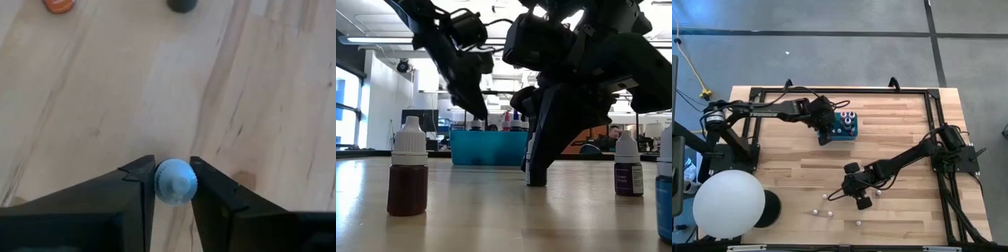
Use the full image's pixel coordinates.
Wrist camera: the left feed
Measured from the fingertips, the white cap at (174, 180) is 0.024 m away.
